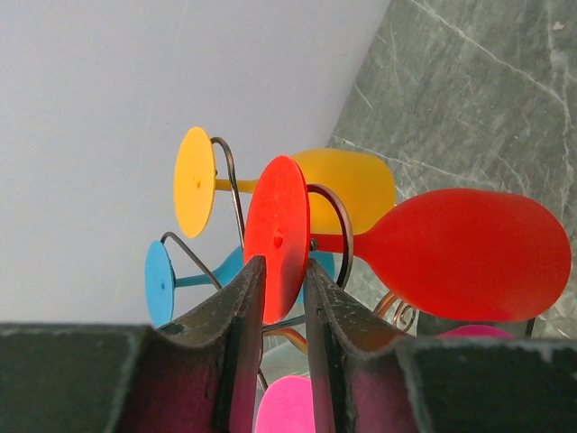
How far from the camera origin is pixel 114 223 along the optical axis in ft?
1.730

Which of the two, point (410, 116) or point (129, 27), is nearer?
point (129, 27)

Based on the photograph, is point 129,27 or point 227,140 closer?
point 129,27

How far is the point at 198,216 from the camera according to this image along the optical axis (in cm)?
23.9

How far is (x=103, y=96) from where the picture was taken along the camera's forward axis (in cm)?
42.7

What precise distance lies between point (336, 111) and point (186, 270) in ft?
1.283

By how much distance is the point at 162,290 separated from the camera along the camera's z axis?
11.79 inches

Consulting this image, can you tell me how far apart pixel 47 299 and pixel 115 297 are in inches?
3.89

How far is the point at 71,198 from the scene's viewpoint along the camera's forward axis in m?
0.476

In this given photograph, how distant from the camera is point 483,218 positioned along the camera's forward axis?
0.532ft

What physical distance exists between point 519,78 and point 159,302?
0.443 m

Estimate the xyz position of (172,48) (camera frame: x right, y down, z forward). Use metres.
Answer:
(-0.143, -0.212, 0.435)

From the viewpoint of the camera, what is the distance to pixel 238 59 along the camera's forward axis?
48.2 cm

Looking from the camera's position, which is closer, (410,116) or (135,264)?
(410,116)

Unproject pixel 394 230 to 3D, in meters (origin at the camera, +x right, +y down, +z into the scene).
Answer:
(0.050, 0.005, 0.166)

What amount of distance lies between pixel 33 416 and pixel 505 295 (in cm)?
18.1

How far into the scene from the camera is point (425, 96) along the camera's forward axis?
19.01 inches

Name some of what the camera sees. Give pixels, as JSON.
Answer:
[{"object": "dark wire rack", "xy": [236, 194]}, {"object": "red wine glass", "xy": [460, 252]}]
